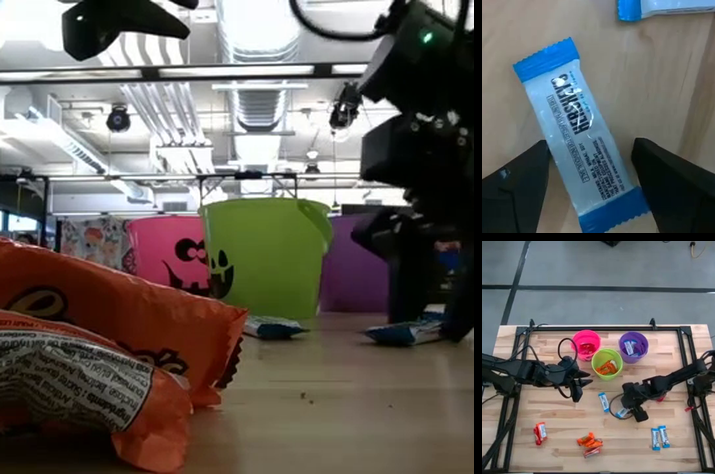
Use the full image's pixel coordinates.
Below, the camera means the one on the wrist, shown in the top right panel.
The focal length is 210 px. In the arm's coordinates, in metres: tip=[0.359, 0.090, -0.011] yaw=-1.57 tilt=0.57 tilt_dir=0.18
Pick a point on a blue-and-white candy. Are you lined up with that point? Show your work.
Blue-and-white candy: pixel (578, 132)
Going straight down, the gripper lands at: (597, 151)
Error right in the picture ≈ -0.009 m
Error up in the picture ≈ 0.008 m
Picture right, in the arm's axes = (cos(yaw), sin(yaw)) = (cos(-1.57), sin(-1.57)) = (0.001, -1.000)
Picture up, in the arm's axes = (-sin(yaw), cos(yaw)) = (1.000, 0.001)
Move = error right × picture right + error up × picture up = -0.009 × (0.001, -1.000) + 0.008 × (1.000, 0.001) = (0.008, 0.009) m
New position = tip + move = (0.359, 0.090) + (0.008, 0.009) = (0.367, 0.099) m
Distance to move = √(0.008² + 0.009²) = 0.012 m
Lined up (within 0.02 m)? 0.012 < 0.02, so yes
